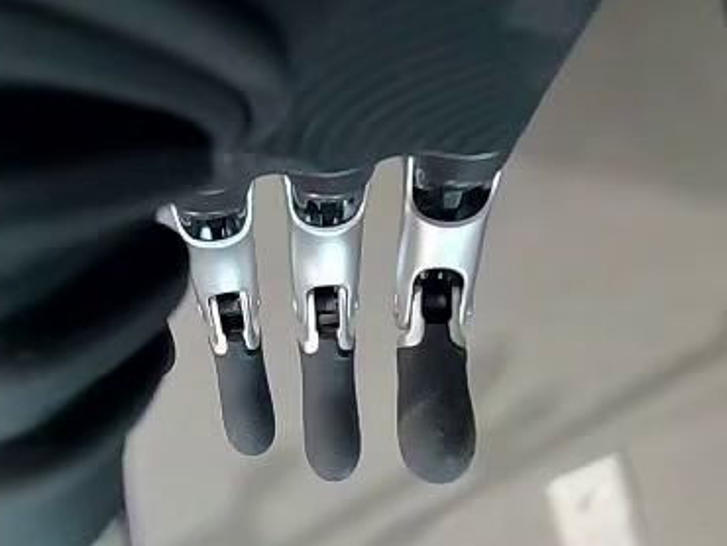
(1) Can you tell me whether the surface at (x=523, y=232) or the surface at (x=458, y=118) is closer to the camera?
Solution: surface at (x=458, y=118)
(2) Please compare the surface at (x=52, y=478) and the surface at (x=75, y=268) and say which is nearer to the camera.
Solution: surface at (x=75, y=268)
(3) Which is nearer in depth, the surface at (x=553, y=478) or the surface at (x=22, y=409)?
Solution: surface at (x=22, y=409)
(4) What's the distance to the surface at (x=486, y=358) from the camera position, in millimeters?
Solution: 651
